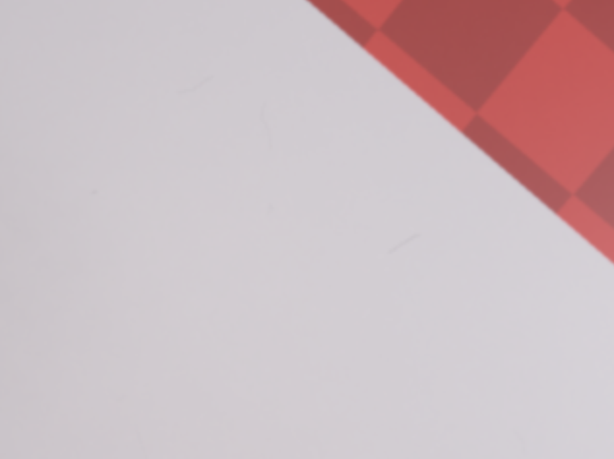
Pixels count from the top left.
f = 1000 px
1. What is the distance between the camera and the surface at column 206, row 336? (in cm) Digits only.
24.9
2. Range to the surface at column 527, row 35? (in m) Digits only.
0.251
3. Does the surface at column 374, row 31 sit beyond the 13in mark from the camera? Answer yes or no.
No.
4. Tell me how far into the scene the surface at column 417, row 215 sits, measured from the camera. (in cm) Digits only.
25.0
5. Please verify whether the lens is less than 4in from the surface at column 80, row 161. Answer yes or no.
No.
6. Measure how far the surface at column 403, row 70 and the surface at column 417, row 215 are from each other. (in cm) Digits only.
3.5
